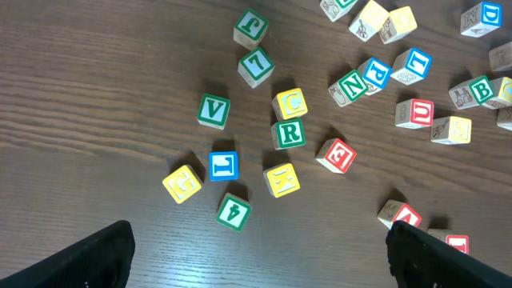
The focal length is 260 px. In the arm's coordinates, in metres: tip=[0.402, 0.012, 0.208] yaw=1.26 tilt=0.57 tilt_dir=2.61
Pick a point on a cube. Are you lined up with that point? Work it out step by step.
Cube: pixel (182, 182)
Where the gripper would land: (231, 192)
Offset right in the image ≈ -0.053 m
Offset up in the image ≈ 0.010 m
Image right, in the arm's axes = (cos(yaw), sin(yaw)) = (cos(1.26), sin(1.26)) = (0.306, 0.952)
Image up, in the arm's axes = (-sin(yaw), cos(yaw)) = (-0.952, 0.306)
Move = offset right · image right + offset up · image up = -0.053 · (0.306, 0.952) + 0.010 · (-0.952, 0.306) = (-0.026, -0.047) m
Goal = tip + move = (0.402, 0.012) + (-0.026, -0.047) = (0.376, -0.035) m
Length of the move = √((-0.026)² + (-0.047)²) = 0.054 m
Lined up (within 0.02 m)? 0.054 ≥ 0.02, so no
